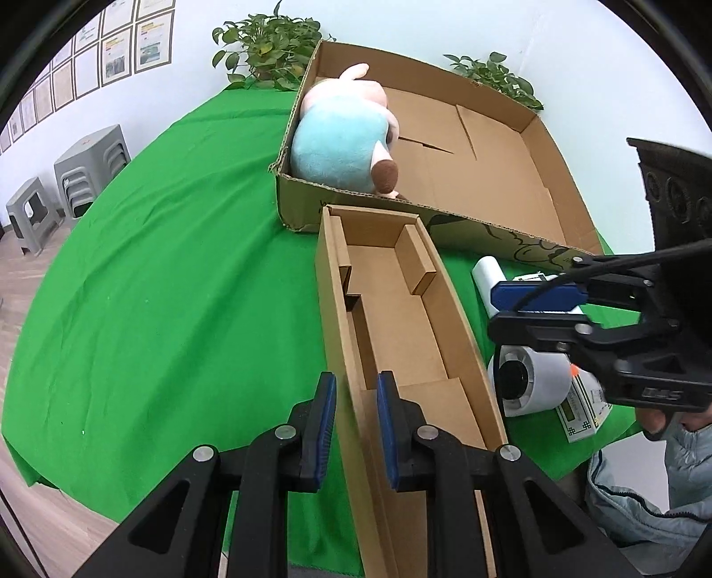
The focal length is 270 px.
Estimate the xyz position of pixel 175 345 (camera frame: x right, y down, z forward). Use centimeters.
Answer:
(-16.5, 3.6, 20.7)

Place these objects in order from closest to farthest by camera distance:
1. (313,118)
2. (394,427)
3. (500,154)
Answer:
(394,427) < (313,118) < (500,154)

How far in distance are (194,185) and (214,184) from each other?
0.04m

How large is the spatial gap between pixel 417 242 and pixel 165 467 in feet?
0.97

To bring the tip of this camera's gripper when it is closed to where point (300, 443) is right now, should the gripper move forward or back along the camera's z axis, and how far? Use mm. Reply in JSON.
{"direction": "back", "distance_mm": 50}

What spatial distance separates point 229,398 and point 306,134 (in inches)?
11.31

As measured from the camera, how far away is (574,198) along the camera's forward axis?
36.6cm

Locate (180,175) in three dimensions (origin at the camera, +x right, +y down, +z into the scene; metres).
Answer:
(-0.286, -0.208, 0.338)

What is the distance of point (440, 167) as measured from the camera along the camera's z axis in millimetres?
383

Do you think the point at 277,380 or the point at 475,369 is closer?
the point at 475,369

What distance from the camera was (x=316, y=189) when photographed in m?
0.24

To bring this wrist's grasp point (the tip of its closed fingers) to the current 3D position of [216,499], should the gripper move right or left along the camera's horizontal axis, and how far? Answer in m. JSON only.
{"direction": "left", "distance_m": 0.041}

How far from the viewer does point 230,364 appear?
0.701 feet

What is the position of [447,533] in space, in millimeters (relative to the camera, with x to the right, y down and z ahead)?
(21, 54, 45)

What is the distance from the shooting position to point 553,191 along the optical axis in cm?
41.7

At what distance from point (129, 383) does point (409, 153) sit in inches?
18.18

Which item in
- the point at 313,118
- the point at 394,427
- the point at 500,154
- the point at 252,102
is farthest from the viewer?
the point at 252,102

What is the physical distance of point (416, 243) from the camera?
0.792 ft

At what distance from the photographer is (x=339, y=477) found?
0.18m

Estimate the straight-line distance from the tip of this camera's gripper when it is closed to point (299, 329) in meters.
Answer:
0.13

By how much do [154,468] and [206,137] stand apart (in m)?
0.57

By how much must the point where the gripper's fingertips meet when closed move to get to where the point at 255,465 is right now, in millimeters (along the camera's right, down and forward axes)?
(-29, 11, -66)

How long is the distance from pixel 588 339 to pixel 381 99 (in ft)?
1.17

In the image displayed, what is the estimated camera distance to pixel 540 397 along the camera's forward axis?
0.582 feet

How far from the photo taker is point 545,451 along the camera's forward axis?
0.22 metres

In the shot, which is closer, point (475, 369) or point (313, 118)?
point (475, 369)
